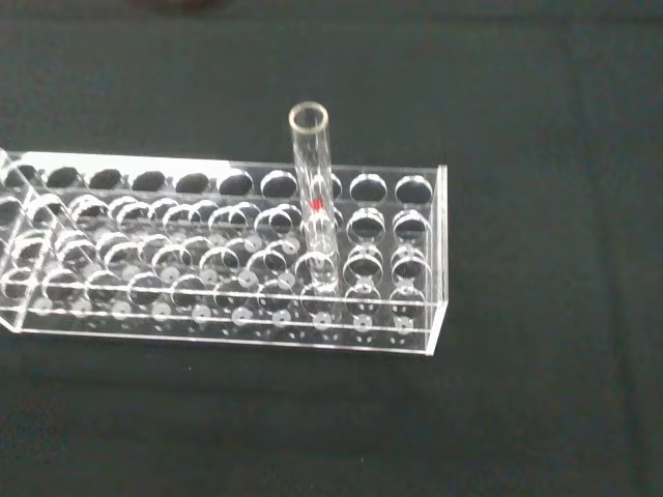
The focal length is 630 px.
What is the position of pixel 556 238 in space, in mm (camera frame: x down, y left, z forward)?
(-7, -139, 398)

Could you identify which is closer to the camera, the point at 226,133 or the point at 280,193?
the point at 280,193

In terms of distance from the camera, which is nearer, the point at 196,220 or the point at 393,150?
the point at 196,220

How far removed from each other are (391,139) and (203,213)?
15.4 cm

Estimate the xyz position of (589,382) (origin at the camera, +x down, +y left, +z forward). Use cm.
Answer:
(7.4, -14.1, 35.2)

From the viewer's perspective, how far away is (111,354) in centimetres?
36.9

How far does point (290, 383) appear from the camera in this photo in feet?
1.170

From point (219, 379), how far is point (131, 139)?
19.3cm

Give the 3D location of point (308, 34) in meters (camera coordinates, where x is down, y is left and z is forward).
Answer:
(-0.168, 0.021, 0.497)

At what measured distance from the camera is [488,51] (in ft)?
1.581

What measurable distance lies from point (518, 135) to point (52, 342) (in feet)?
1.078

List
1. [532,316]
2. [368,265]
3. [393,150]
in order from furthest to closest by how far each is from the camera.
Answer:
[393,150]
[532,316]
[368,265]

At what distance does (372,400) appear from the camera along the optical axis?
350 mm

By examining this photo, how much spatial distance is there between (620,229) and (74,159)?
32.8 centimetres

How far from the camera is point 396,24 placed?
50.0 cm

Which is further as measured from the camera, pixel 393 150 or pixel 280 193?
pixel 393 150

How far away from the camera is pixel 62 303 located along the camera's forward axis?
373 mm

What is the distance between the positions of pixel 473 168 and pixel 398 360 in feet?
0.485

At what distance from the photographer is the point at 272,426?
34.5 centimetres

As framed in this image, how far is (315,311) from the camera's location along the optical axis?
37.0cm

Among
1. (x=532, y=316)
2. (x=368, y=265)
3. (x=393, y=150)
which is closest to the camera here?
(x=368, y=265)

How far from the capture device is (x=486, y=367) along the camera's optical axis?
35.8cm

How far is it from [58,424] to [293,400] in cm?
12.9
